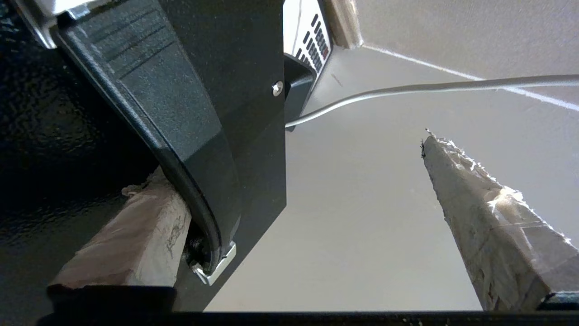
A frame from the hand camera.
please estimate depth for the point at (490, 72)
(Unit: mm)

399 mm.

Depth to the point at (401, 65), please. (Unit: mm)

465 mm.

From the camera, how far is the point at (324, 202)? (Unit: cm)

48.7 cm.

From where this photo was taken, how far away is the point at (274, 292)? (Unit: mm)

501 mm.

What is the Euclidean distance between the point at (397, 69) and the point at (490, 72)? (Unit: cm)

12.7 cm.

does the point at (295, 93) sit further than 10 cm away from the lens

Yes.

